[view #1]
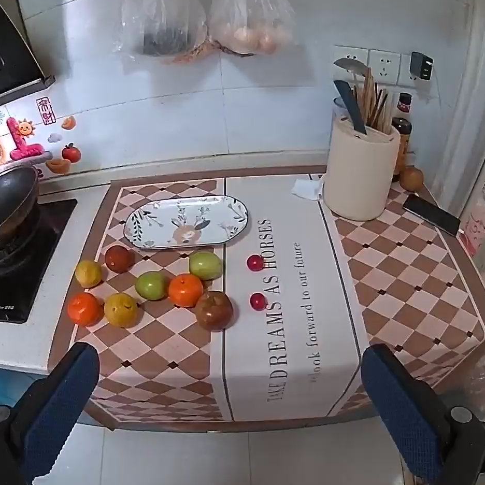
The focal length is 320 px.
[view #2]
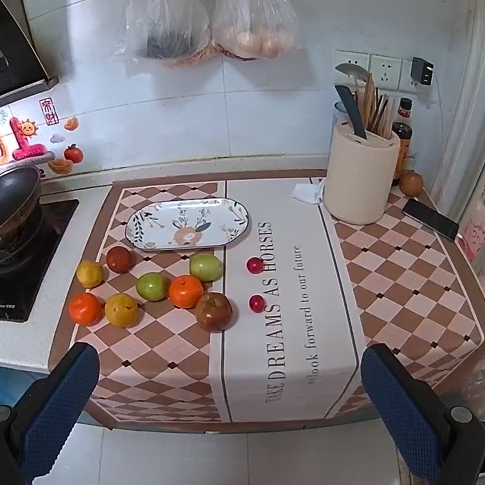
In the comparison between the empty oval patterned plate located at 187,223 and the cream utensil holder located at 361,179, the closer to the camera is the cream utensil holder.
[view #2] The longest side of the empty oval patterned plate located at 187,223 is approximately 287 millimetres.
